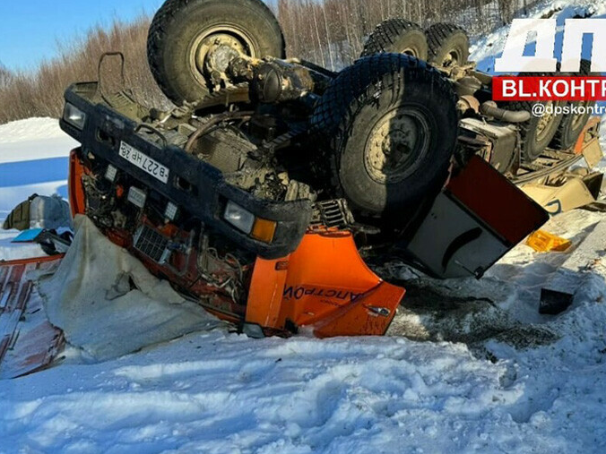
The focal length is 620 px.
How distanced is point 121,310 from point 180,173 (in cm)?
93

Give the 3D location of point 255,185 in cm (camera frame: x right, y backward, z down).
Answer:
(-26, -352, -23)

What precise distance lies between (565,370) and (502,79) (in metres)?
3.19

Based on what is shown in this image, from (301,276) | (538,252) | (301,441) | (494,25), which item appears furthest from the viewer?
(494,25)

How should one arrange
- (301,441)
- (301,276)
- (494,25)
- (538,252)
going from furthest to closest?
(494,25)
(538,252)
(301,276)
(301,441)

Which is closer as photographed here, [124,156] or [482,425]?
[482,425]

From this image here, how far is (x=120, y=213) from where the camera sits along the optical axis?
3917 millimetres

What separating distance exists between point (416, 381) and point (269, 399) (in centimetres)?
66

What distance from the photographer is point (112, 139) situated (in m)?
3.56

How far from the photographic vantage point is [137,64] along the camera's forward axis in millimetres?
31903

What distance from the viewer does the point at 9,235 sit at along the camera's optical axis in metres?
5.61

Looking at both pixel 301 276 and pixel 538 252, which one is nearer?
pixel 301 276

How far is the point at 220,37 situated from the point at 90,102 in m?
1.62

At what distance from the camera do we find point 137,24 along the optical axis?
37673mm

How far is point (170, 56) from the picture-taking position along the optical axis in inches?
190

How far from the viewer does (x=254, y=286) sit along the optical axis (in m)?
3.20

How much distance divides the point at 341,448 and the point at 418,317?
5.18ft

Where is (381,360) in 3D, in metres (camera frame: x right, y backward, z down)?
(0.36, -2.89, 0.62)

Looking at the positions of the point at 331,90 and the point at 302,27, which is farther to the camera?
the point at 302,27

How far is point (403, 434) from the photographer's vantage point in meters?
2.34

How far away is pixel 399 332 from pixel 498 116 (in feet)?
6.87

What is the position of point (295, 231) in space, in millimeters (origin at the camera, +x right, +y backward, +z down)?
(-36, -2940, 21)

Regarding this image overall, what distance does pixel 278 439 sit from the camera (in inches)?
90.9
